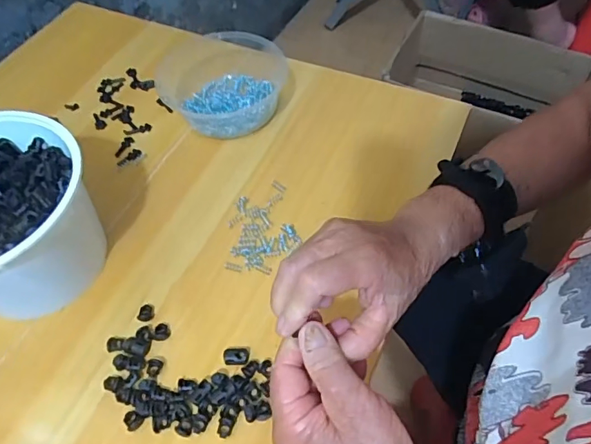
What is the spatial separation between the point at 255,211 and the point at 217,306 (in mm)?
107

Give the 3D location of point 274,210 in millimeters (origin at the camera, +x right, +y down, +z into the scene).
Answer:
(-21, -12, 497)

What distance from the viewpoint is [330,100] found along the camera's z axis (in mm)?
583

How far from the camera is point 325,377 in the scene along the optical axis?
27.6 cm

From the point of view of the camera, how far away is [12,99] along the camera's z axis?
64.3cm

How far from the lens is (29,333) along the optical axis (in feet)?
1.434

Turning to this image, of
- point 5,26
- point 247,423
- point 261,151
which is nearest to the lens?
point 247,423

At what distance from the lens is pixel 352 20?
1.509 meters

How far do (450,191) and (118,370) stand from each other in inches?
12.09

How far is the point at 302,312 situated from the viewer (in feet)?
0.931

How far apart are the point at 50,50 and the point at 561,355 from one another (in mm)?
704

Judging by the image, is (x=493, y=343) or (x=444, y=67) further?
(x=444, y=67)

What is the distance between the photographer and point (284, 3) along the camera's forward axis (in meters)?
1.418

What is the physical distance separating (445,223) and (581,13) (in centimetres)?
115.8

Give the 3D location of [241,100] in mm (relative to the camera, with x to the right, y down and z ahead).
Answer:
(-64, -145, 576)

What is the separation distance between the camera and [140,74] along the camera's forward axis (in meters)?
0.630

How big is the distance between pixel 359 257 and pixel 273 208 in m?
0.223

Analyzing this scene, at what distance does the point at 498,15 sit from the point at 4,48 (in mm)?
1294

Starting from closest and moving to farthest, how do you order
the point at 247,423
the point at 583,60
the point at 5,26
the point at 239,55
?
the point at 247,423 → the point at 239,55 → the point at 5,26 → the point at 583,60

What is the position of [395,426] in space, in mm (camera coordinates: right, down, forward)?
(56, 113, 261)

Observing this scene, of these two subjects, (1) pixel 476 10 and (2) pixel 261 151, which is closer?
(2) pixel 261 151

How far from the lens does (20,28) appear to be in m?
0.769
